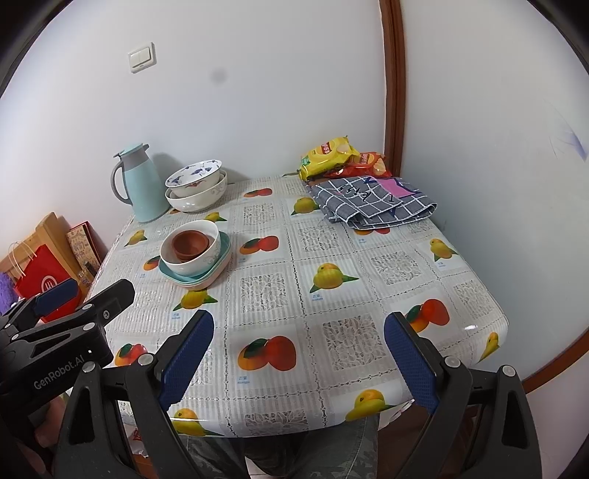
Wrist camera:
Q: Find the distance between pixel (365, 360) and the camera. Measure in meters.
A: 0.276 meters
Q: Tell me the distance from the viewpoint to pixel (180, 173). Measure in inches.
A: 24.6 inches
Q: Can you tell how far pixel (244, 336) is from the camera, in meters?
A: 0.318 meters
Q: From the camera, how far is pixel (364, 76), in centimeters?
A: 57.5 centimeters
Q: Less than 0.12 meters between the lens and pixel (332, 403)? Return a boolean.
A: False
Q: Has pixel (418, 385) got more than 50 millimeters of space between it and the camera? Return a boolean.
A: True
